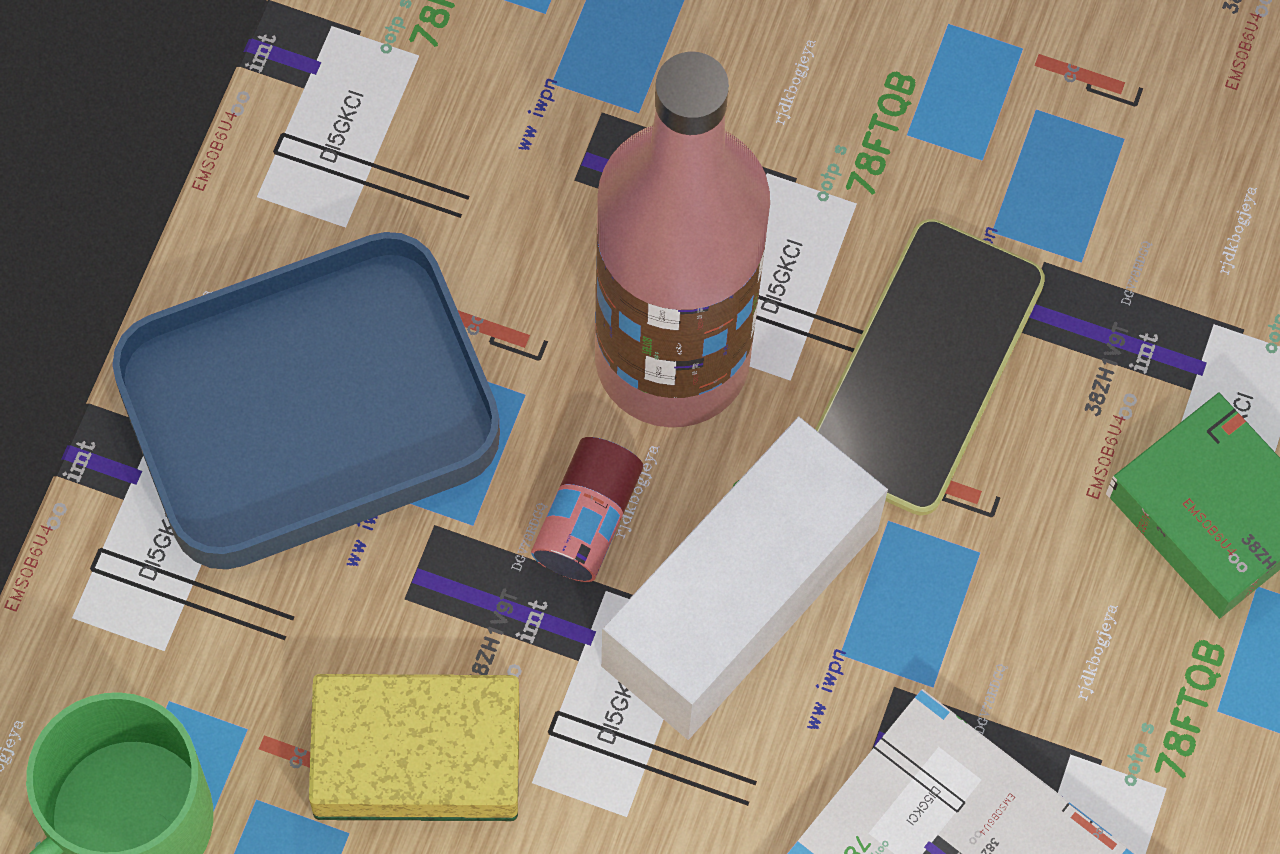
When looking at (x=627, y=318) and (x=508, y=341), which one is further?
(x=508, y=341)

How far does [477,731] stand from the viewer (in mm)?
1682

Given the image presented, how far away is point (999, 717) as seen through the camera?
1.72 meters

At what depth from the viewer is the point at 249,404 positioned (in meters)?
1.77

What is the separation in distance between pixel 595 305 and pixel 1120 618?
290mm

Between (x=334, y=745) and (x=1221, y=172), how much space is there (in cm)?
52.8

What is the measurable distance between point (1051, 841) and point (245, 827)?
0.37 m

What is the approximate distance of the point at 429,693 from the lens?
1.69 m

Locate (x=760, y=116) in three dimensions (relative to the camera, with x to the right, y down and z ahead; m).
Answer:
(0.060, -0.155, 1.829)

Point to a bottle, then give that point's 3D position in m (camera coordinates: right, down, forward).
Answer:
(679, 254), at (0.017, -0.075, 1.586)

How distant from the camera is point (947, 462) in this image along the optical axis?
1.76 meters

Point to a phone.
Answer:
(930, 361)

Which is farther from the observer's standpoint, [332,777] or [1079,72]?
[1079,72]

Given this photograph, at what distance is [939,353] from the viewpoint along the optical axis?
5.833ft

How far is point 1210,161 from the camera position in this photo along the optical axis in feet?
5.99

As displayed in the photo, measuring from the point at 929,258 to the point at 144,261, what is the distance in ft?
2.98

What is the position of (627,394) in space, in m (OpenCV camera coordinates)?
(-0.006, -0.016, 1.750)

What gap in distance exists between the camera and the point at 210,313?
177.9 centimetres
